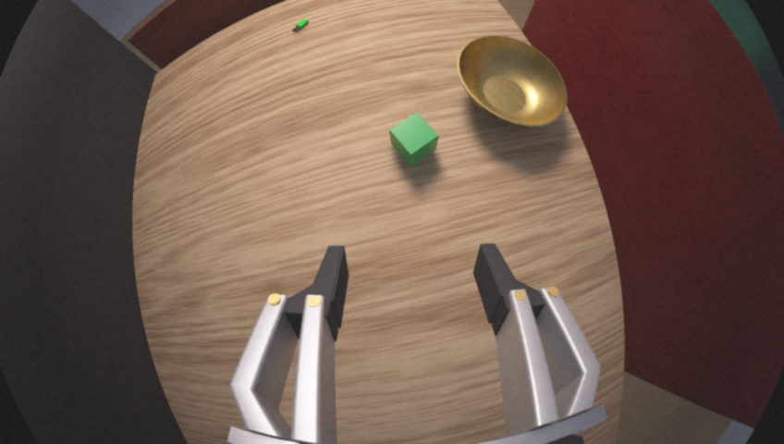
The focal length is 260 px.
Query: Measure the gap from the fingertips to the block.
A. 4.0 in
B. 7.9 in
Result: B. 7.9 in
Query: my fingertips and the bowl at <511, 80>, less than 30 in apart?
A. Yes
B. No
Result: A. Yes
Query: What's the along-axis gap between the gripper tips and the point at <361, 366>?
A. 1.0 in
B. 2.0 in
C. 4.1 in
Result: B. 2.0 in
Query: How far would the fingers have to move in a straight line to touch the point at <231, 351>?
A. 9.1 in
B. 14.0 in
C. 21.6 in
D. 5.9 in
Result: B. 14.0 in
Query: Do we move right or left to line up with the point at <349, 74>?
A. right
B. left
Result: B. left
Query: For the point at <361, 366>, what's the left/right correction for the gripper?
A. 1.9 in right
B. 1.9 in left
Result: B. 1.9 in left
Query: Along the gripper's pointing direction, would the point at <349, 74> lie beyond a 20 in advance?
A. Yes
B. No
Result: B. No
